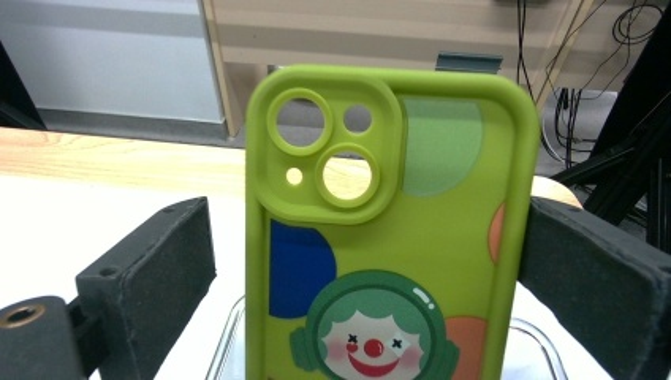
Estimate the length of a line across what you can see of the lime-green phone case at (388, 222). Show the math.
Real span ~ 7.0 cm
Endpoints: (247, 222), (526, 222)
Span in the image = 526 - 247 = 279 px
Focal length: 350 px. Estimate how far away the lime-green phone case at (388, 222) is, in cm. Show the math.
Distance from the camera = focal length * real span / span in the image = 350 * 7.0 / 279 = 8.8 cm
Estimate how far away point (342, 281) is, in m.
0.088
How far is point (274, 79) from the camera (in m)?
0.078
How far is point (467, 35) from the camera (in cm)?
111.9
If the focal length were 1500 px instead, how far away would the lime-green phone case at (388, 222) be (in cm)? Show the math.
Distance from the camera = focal length * real span / span in the image = 1500 * 7.0 / 279 = 37.6 cm
